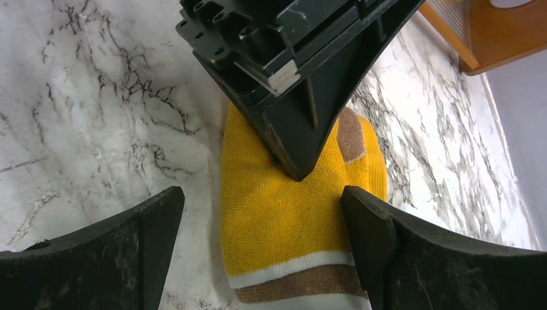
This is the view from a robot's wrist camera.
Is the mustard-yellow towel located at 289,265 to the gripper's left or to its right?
right
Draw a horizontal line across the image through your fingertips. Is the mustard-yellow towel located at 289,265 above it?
no
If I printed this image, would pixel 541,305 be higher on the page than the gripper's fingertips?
no
